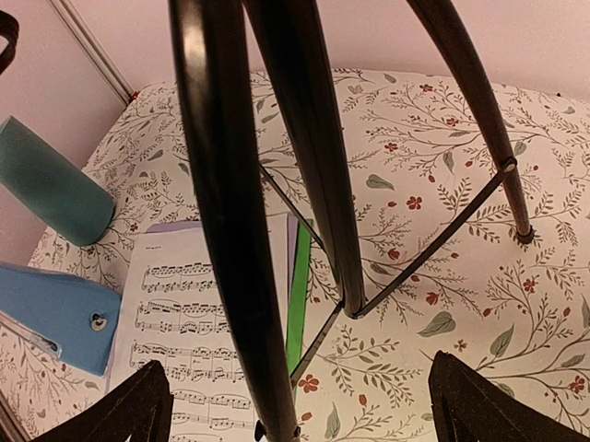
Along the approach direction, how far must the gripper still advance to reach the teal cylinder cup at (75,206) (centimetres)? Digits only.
27.2
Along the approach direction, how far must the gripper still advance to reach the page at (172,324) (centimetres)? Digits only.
16.5
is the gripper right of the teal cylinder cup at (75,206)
Yes
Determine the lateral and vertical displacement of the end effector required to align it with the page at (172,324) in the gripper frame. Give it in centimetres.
left 13.1 / down 14.2
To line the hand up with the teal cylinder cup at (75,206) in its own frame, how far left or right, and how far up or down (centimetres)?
left 30.6 / down 5.0
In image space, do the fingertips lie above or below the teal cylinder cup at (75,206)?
Below
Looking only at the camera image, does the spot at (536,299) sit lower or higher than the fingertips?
Higher
